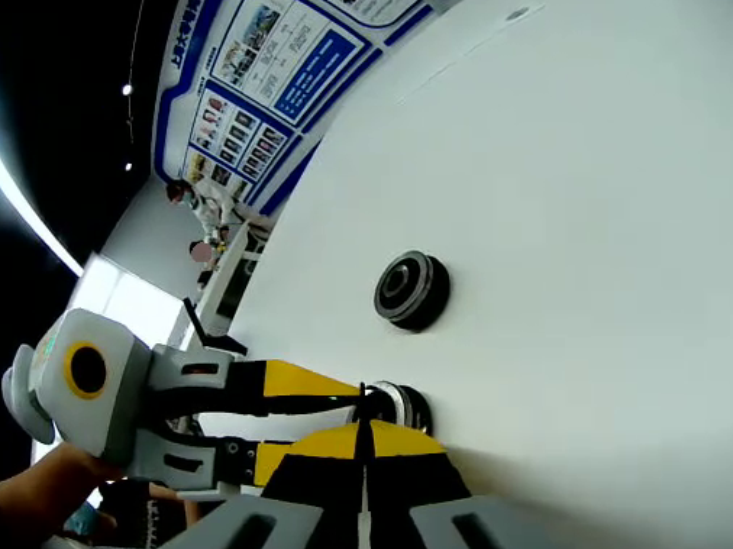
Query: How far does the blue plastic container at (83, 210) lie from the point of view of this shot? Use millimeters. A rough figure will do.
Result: Blue plastic container not visible.
Query: Along the viewing direction, how far away is the point at (607, 138)? Use millimeters. A rough figure will do.
Result: 108 millimeters.
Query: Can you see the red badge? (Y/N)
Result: N.
Query: From where the camera sits, does the point at (326, 99) lie nearer than the point at (213, 454)? (Y/N)
Result: N.
Query: I'm trying to figure out if the small metal wheel at (399, 406) or the point at (165, 319) is closer to the camera. Which?
Result: The small metal wheel at (399, 406).
